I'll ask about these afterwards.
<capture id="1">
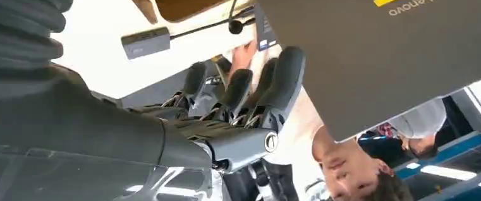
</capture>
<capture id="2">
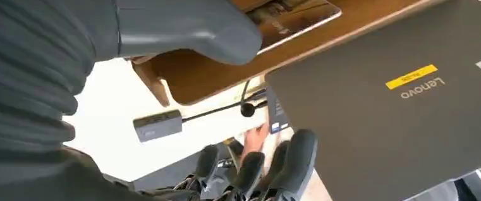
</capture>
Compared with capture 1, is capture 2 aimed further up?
yes
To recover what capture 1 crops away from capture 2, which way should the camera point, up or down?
up
